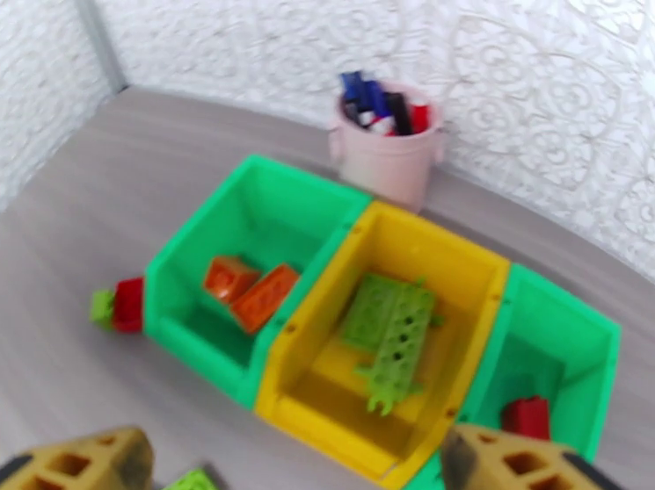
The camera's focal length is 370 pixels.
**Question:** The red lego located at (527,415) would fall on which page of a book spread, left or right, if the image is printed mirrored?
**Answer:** left

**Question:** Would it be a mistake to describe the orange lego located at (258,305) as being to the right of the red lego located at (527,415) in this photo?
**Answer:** yes

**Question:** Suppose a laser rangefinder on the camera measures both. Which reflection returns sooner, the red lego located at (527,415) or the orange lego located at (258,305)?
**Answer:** the red lego

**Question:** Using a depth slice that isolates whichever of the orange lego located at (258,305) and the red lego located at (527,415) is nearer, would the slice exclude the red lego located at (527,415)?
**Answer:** no

